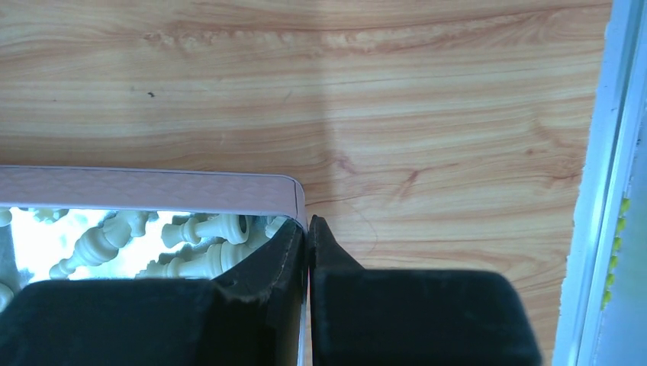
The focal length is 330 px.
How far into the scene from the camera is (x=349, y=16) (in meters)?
0.151

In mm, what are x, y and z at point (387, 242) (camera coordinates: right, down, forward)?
(38, 34, 184)

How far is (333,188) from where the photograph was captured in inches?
6.78

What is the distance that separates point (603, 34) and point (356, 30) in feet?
0.424

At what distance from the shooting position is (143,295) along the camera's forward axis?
33 mm

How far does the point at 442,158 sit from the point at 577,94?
8.1cm

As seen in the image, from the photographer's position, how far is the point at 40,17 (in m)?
0.137

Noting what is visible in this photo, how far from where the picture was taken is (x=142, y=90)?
14.9cm

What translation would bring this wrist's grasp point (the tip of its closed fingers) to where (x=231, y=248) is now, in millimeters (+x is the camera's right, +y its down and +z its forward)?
(-37, 14, 8)

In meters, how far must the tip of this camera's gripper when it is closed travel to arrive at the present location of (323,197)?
0.026

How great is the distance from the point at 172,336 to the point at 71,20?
16.6 cm

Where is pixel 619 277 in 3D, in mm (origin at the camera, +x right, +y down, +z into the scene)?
(211, 68, 229)

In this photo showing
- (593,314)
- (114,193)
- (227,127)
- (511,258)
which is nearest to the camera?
(114,193)

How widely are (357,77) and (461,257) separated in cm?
12.0

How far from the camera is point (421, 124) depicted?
0.552 feet

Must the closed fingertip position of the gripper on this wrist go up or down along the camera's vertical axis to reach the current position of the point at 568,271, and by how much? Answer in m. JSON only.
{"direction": "down", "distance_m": 0.039}

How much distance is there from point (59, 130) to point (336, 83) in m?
0.131

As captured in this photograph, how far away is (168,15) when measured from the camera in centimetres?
14.3

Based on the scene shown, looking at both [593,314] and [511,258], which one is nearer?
[511,258]

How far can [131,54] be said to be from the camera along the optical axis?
0.476 ft

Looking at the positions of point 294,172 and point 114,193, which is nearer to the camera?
point 114,193

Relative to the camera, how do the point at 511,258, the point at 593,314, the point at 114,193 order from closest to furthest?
the point at 114,193 < the point at 511,258 < the point at 593,314

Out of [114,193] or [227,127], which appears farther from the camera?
[227,127]

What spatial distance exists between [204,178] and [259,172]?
27mm

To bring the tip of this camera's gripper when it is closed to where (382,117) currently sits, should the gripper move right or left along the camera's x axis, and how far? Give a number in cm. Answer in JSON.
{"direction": "right", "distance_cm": 3.7}

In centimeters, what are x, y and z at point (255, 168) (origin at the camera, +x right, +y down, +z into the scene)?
(-3.2, -0.6, 16.5)

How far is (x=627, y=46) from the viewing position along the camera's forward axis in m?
0.181
